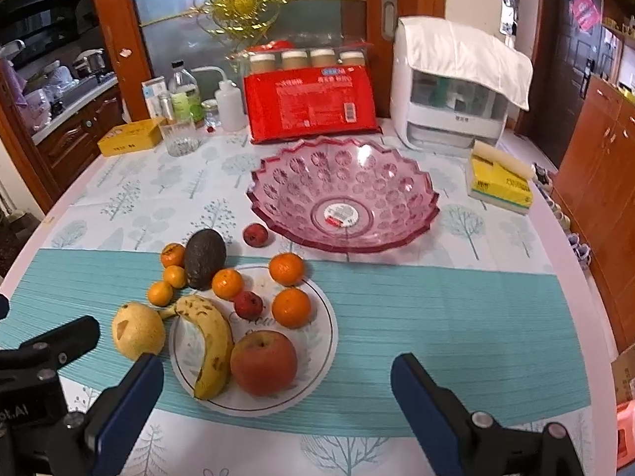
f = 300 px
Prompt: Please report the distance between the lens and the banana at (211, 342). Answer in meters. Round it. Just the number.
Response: 0.32

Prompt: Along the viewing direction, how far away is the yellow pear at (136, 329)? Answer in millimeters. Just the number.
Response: 306

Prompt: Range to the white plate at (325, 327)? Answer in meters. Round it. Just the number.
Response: 0.35

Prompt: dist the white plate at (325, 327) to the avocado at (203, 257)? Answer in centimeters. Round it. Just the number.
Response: 17

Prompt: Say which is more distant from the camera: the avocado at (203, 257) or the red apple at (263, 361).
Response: avocado

